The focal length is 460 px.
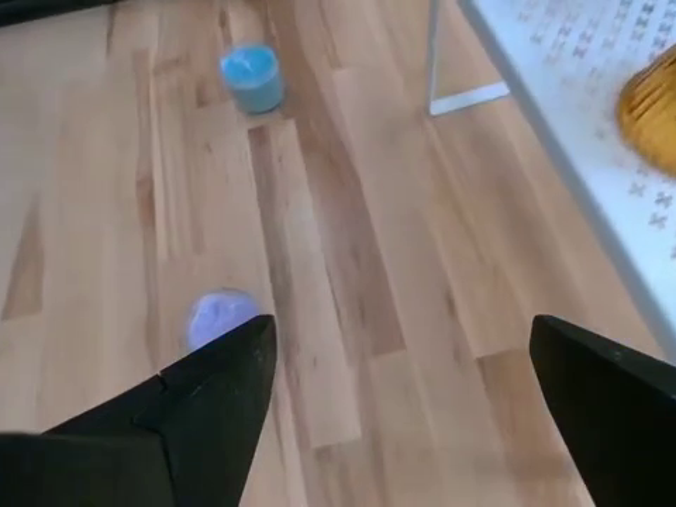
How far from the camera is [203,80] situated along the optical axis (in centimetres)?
46.2

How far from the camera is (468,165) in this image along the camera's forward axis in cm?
38.2

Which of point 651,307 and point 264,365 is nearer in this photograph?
point 264,365

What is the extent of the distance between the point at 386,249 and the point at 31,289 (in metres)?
0.29

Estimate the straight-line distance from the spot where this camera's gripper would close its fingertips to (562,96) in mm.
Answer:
165

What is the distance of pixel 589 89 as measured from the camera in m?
0.21

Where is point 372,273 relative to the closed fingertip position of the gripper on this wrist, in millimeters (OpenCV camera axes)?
(9, -3, 244)

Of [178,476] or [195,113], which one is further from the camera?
[195,113]

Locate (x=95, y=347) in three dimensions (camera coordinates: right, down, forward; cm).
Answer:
(-18.3, 7.1, 35.6)

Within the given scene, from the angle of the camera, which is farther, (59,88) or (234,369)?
(59,88)

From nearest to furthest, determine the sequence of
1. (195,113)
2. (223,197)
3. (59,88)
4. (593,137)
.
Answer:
(593,137) → (223,197) → (195,113) → (59,88)

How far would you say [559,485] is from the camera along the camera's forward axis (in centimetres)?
27.5

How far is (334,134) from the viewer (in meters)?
0.41

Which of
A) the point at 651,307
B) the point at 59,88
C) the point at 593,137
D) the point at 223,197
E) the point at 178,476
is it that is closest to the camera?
the point at 178,476

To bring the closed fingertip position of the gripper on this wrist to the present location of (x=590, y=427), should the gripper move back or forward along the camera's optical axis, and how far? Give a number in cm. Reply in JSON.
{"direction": "back", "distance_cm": 2.8}

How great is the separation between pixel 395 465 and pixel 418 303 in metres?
0.11

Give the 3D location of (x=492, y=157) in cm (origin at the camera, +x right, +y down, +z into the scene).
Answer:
(13.3, -8.3, 38.2)

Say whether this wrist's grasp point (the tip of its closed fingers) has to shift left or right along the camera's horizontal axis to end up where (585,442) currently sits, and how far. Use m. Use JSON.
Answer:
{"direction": "right", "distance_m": 0.028}

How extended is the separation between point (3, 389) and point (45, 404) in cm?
3.8

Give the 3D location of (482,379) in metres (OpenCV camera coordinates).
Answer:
(0.100, 0.087, 0.308)

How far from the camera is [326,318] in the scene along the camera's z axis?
0.34 meters

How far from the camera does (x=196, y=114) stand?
0.44 metres

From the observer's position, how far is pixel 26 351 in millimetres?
362

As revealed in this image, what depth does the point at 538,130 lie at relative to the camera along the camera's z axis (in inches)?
8.45

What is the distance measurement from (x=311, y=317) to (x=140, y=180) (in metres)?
0.21

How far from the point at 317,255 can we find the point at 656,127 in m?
0.24

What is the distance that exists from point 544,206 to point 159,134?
0.35 meters
